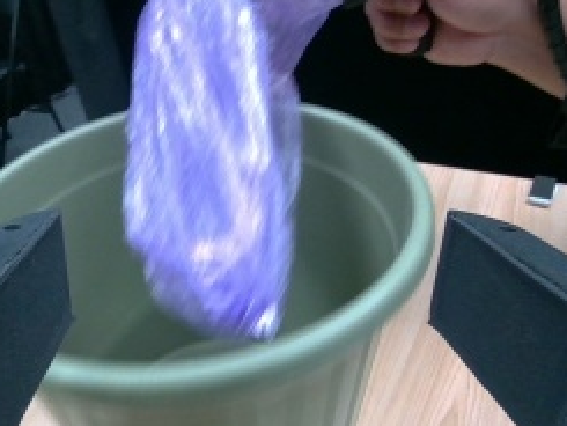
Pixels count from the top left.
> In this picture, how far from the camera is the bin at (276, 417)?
0.165 m
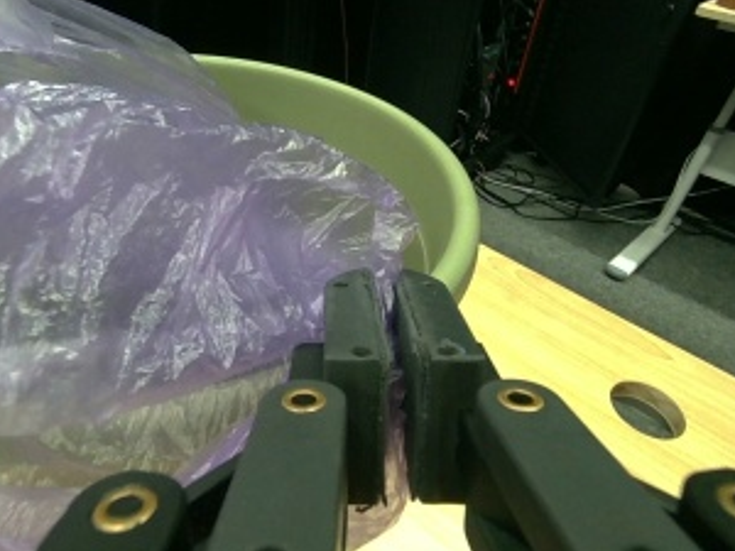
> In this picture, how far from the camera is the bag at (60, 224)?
0.125 m
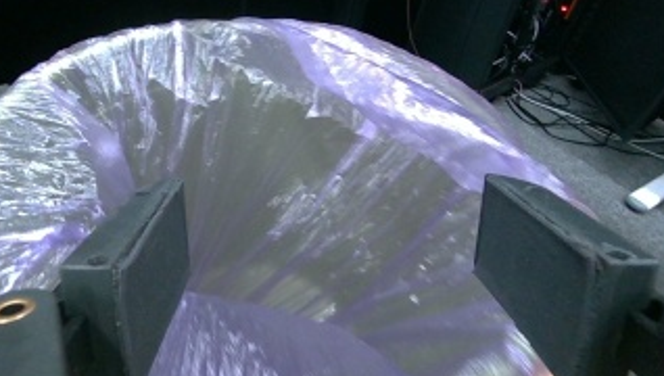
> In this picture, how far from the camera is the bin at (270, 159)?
0.224 m
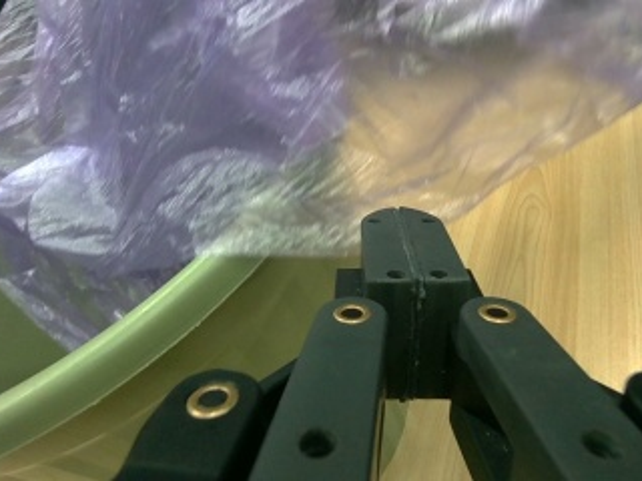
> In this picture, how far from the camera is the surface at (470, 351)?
0.068 m
